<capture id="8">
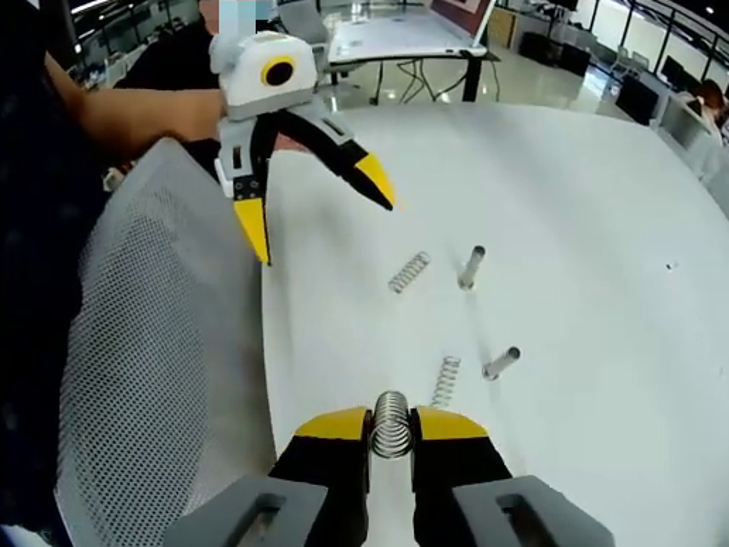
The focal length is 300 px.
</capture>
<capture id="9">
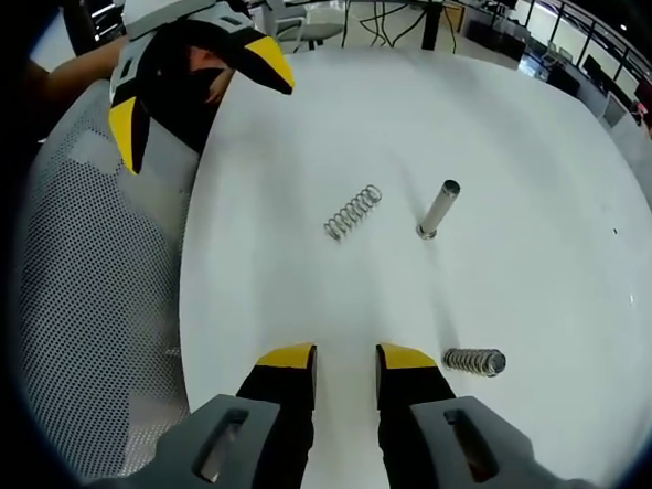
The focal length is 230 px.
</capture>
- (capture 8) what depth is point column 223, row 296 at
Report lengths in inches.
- It's roughly 11.7 inches from the lens.
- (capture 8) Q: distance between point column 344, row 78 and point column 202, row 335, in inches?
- About 108.1 inches.
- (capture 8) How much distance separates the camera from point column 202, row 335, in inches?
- It's 10.0 inches away.
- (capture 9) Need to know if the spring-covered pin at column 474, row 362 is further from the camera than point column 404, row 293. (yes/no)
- No.
